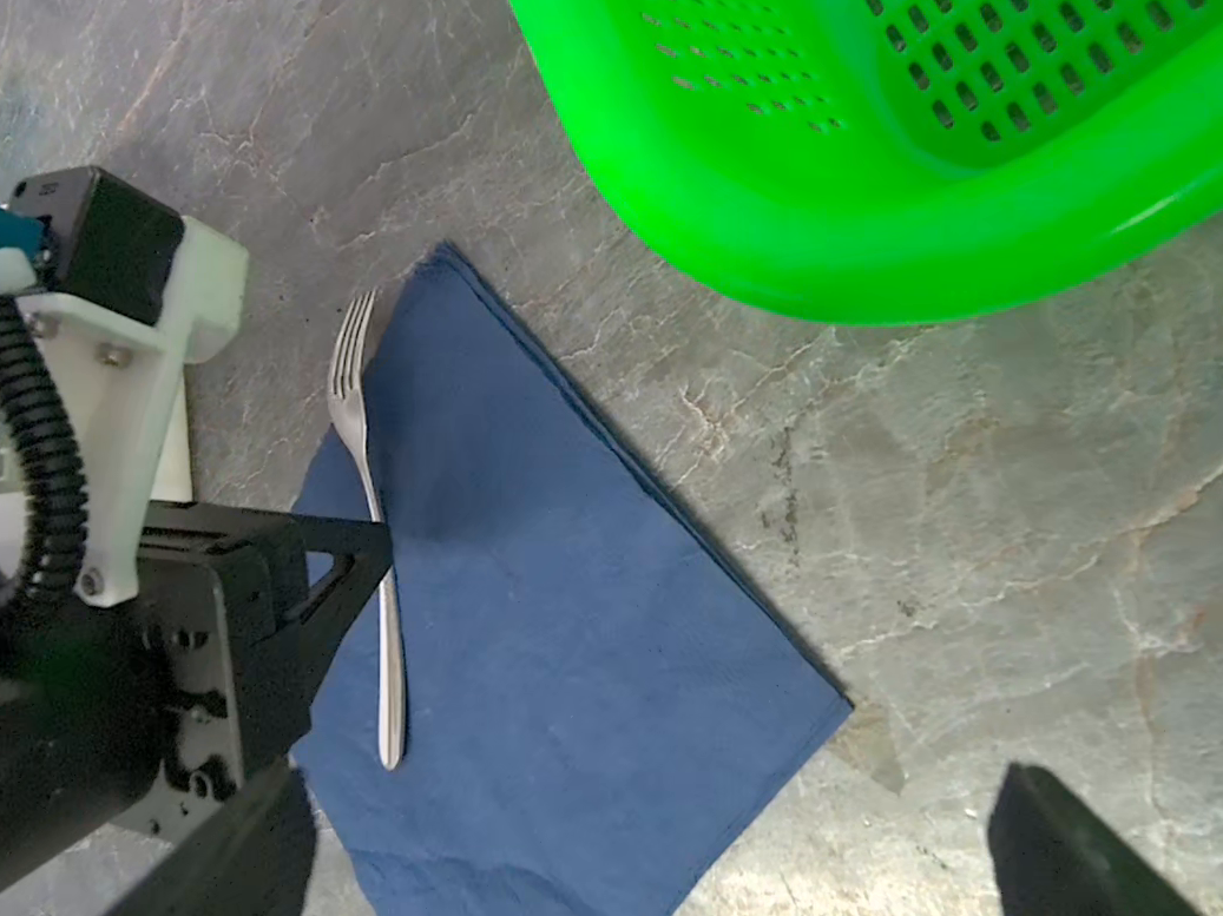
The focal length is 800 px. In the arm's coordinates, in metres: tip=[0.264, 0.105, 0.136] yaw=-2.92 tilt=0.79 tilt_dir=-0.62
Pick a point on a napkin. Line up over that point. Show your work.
Napkin: at (583, 658)
Going straight down, the gripper lands at: (920, 612)
Error right in the picture ≈ -0.103 m
Error up in the picture ≈ -0.023 m
Picture right, in the arm's axes = (cos(yaw), sin(yaw)) = (cos(-2.92), sin(-2.92)) = (-0.976, -0.220)
Picture up, in the arm's axes = (-sin(yaw), cos(yaw)) = (0.220, -0.976)
Move = error right × picture right + error up × picture up = -0.103 × (-0.976, -0.220) + (-0.023) × (0.220, -0.976) = (0.095, 0.045) m
New position = tip + move = (0.264, 0.105) + (0.095, 0.045) = (0.359, 0.150) m
Length of the move = √(0.095² + 0.045²) = 0.105 m
Lined up already (within 0.02 m)? 0.105 ≥ 0.02, so no
